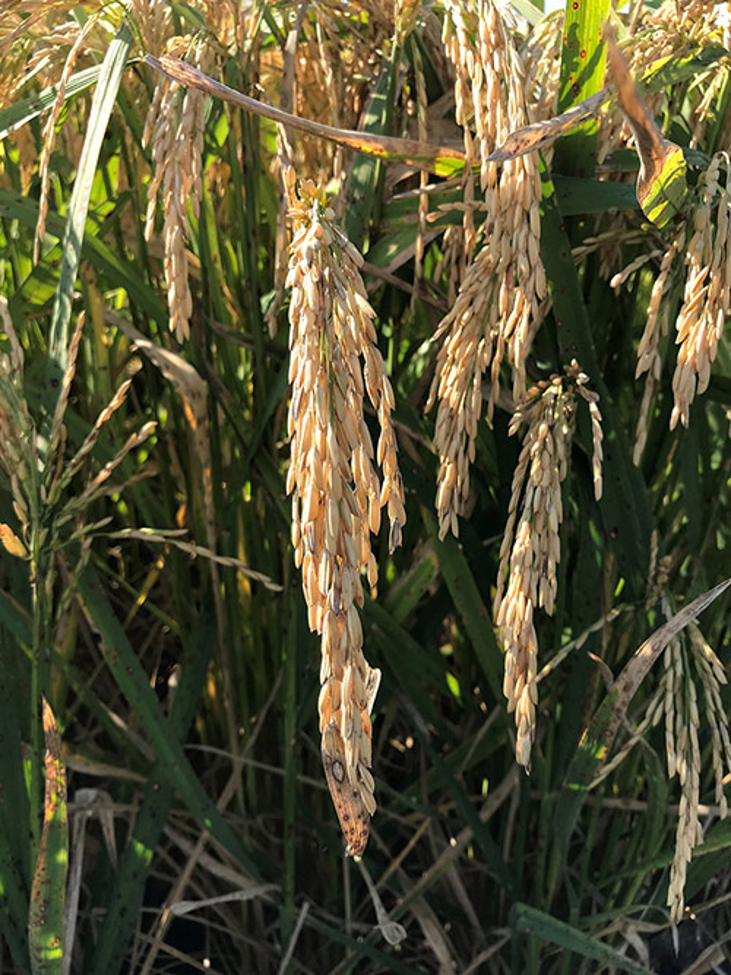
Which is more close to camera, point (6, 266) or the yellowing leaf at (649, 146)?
The yellowing leaf at (649, 146) is closer.
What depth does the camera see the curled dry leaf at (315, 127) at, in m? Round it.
The camera is 0.47 m from the curled dry leaf at (315, 127).
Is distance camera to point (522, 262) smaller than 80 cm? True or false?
true
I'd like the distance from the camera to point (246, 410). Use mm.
Approximately 657 mm.
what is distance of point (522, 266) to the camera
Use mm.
Point (522, 266) sits about 497 mm away.
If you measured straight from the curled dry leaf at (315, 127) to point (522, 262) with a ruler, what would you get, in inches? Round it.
Looks like 3 in.
